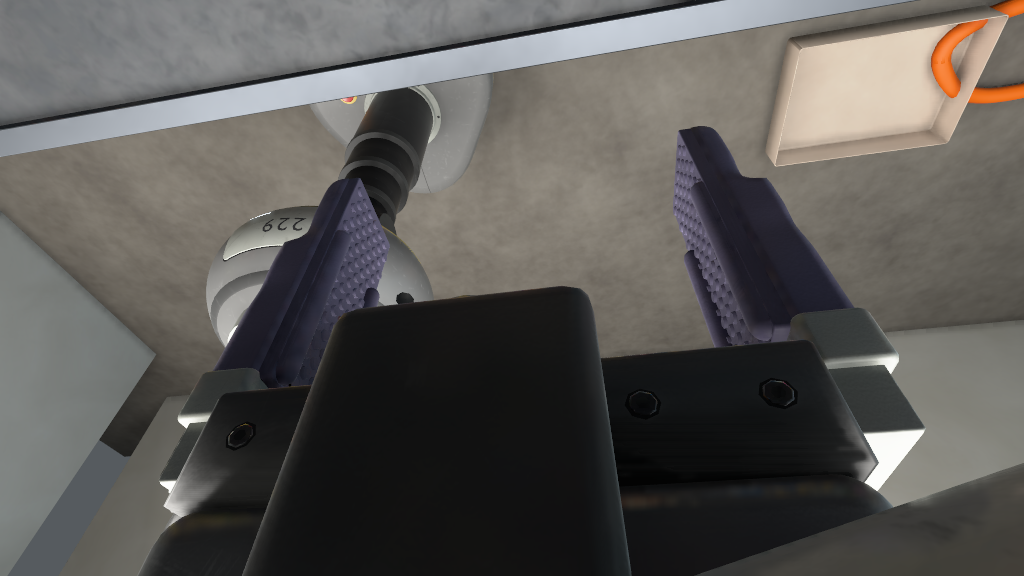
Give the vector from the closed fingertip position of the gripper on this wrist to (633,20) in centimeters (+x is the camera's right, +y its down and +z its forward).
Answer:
(14.7, -30.0, 45.0)

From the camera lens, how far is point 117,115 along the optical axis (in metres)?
0.704

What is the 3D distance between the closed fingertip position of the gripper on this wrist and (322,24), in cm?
61.8

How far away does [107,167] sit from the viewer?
1.702 metres

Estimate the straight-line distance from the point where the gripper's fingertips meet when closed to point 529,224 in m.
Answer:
1.699

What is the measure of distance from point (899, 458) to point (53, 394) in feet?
8.808

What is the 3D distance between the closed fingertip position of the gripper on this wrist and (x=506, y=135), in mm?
1510

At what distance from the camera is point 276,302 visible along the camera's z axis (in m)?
0.113

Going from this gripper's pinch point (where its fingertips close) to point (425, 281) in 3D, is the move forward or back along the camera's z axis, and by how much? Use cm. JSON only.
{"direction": "forward", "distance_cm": 59.6}

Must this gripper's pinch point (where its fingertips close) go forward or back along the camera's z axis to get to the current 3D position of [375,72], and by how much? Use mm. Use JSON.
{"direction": "forward", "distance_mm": 500}

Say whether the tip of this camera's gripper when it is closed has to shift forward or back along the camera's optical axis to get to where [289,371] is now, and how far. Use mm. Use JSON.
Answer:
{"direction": "back", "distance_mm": 55}

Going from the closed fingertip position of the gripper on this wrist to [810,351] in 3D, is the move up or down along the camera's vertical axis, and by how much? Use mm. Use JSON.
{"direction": "down", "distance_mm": 39}

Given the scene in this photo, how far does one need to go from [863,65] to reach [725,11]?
1.157 metres

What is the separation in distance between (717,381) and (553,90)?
1.548m

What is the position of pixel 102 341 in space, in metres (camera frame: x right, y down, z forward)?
(-1.811, 0.237, 2.173)

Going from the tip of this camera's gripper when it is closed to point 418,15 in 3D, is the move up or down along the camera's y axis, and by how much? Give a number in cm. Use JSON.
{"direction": "up", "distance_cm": 31.5}

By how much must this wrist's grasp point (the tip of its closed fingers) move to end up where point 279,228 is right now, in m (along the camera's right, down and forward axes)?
(-0.310, -0.049, 0.495)

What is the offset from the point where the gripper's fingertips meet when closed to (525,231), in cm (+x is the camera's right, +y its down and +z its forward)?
(4.9, -18.4, 170.9)

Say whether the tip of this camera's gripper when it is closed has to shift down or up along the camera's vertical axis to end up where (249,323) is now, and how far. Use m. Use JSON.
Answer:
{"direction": "down", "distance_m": 0.038}

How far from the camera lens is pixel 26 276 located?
1.901 metres
